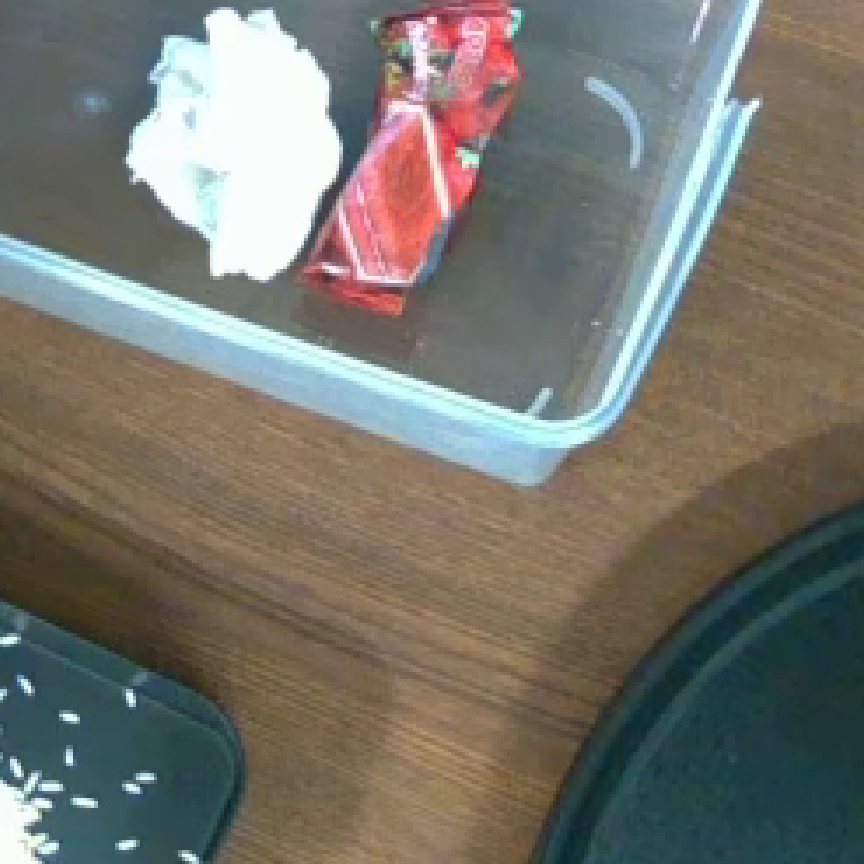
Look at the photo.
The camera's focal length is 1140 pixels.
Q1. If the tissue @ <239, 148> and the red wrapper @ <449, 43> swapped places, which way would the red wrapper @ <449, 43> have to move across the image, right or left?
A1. left

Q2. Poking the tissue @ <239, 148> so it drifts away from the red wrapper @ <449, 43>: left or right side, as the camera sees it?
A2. right

